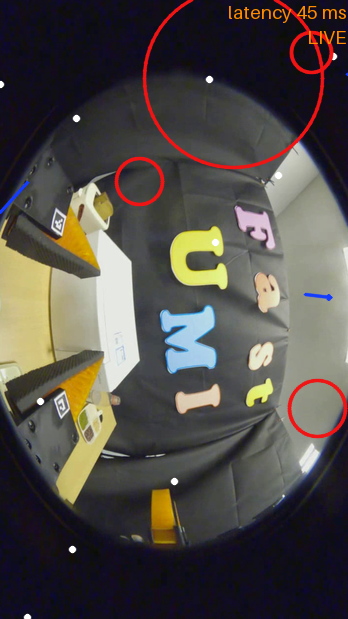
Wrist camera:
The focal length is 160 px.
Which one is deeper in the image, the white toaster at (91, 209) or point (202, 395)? Point (202, 395).
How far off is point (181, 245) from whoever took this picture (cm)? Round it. About 76 cm.
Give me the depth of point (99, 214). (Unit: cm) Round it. About 48 cm.
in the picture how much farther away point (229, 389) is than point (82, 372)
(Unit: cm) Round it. About 79 cm.
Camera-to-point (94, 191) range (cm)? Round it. About 40 cm.
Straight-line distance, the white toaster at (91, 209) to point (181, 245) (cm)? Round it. About 52 cm.
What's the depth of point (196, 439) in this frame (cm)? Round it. About 82 cm.
